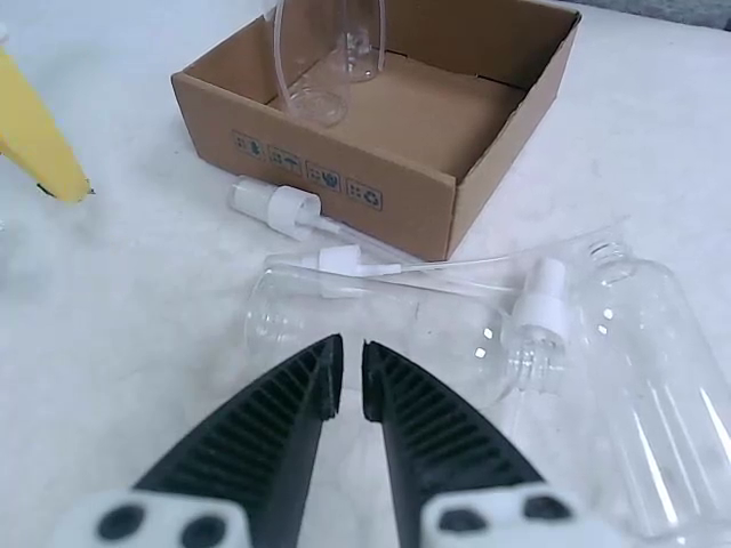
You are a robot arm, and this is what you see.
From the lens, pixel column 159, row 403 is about 20.9 cm away.
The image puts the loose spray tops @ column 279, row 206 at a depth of 24.8 cm.
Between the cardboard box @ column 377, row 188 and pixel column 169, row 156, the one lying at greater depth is pixel column 169, row 156.
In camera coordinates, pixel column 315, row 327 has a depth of 22.5 cm.
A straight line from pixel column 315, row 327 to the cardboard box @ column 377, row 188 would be 6.6 cm long.
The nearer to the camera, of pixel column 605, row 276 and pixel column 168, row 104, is pixel column 605, row 276.
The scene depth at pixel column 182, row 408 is 20.7 cm.
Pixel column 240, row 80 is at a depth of 28.4 cm.
